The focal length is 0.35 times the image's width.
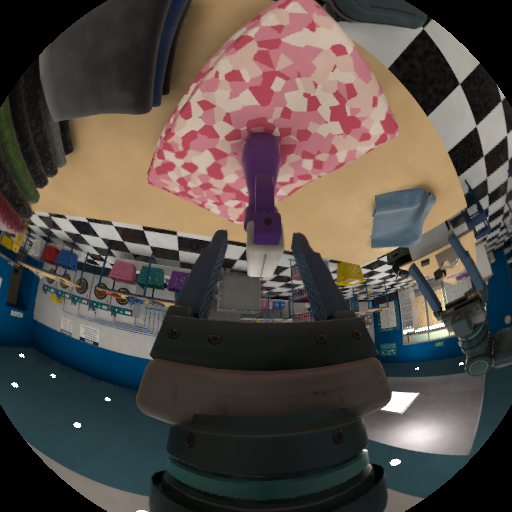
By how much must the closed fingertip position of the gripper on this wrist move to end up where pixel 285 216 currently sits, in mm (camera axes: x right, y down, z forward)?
(93, -114, 404)

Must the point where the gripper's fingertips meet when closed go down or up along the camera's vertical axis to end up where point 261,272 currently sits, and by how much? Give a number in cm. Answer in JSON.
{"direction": "down", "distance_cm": 3.0}

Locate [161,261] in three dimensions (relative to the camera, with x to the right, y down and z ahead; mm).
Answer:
(-1836, 107, 3132)

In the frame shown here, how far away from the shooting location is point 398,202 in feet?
1.393

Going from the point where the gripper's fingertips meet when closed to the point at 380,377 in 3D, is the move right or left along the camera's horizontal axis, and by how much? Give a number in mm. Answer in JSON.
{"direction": "right", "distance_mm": 37}

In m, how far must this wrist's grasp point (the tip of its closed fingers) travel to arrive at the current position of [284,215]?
0.426

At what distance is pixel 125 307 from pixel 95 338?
1930 mm

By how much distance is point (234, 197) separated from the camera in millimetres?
328

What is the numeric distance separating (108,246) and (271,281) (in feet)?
11.877

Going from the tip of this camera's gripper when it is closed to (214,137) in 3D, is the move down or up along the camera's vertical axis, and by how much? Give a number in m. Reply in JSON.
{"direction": "up", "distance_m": 0.148}

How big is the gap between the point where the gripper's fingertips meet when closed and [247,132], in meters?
0.153

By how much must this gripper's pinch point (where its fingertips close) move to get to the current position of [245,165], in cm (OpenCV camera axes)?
(-1.6, -8.6, 1.6)

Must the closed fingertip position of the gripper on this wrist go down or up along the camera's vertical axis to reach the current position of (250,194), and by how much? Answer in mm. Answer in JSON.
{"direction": "up", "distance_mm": 45}

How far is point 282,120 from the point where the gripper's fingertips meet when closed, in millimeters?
161

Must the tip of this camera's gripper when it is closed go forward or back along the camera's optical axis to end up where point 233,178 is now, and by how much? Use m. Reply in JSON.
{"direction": "forward", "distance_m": 0.113}

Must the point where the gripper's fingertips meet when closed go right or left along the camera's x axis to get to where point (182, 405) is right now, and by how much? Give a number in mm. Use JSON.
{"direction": "left", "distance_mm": 23}

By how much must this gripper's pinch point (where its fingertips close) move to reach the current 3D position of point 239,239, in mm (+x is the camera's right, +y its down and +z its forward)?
(-71, -51, 553)

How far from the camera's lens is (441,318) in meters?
0.165

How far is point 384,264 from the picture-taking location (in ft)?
10.381

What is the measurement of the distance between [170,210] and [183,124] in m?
0.403
